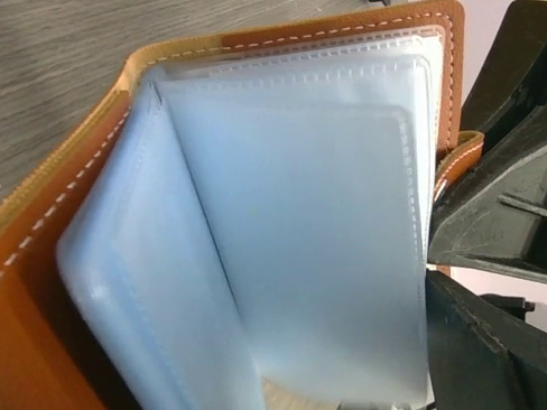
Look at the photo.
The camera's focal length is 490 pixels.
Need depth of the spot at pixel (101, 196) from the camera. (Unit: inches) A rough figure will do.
3 inches
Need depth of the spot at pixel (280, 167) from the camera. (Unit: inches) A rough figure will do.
4 inches
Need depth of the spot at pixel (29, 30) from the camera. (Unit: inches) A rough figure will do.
8 inches
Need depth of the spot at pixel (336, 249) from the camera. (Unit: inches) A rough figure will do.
4 inches
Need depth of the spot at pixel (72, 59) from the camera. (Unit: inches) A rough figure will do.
8 inches
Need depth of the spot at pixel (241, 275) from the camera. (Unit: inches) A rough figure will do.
5 inches
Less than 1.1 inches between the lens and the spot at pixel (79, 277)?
no
